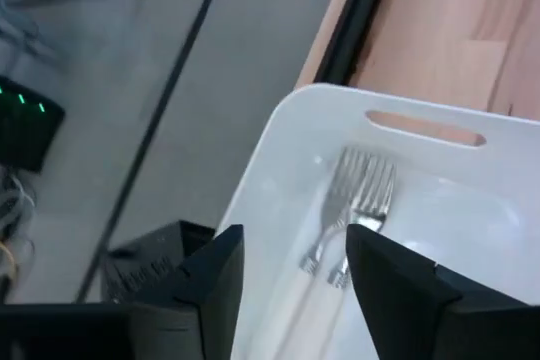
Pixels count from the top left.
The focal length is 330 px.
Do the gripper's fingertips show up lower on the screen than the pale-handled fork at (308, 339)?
no
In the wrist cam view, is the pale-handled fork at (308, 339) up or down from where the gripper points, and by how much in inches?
4.2 inches down
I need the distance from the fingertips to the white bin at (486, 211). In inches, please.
5.3 inches
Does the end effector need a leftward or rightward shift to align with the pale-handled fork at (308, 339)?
right
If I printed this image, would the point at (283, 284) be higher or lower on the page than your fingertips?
lower
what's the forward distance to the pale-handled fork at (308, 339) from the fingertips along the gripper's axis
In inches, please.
2.4 inches
